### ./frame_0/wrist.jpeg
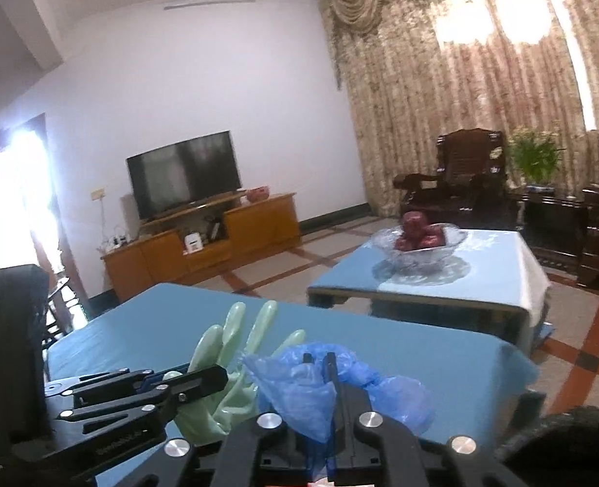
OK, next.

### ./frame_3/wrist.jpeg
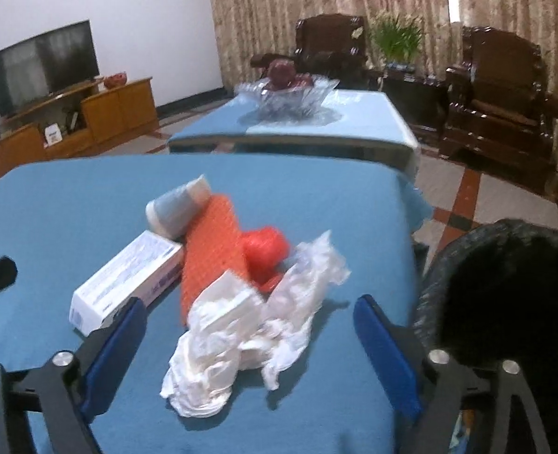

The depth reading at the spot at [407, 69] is 5.6 ft.
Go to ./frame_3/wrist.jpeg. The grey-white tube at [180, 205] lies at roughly 0.9 ft from the camera.
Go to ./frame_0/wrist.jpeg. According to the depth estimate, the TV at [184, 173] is 9.2 ft from the camera.
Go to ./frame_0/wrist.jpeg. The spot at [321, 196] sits 12.6 ft from the camera.
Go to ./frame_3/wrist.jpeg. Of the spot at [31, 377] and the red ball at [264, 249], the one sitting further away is the red ball at [264, 249].
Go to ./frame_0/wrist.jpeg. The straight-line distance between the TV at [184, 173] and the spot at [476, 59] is 9.9 ft.
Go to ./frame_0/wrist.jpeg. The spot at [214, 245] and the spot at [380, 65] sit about 9.5 ft from each other.
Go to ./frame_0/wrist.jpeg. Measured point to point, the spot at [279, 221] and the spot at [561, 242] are 8.6 ft apart.
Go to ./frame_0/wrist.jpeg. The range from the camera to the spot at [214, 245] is 9.5 ft.
